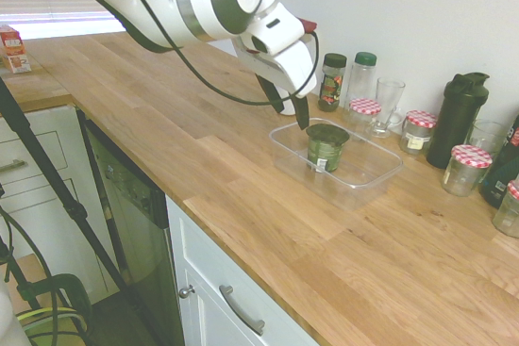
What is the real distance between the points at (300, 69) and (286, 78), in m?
0.033
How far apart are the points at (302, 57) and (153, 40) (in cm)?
20.5
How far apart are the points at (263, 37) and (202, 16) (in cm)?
10.9
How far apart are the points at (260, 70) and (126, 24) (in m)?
0.227
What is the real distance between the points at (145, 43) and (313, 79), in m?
0.241
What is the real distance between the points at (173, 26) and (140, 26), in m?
0.048
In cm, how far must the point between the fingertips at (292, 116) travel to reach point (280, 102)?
4.3
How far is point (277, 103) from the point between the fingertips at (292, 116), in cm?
4.4
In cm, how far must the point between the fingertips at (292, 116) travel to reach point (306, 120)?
5.1
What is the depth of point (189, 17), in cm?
43.7
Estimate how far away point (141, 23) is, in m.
0.462
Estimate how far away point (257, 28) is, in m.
0.525
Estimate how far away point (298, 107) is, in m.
0.631
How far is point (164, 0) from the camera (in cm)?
43.7
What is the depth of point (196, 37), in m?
0.464
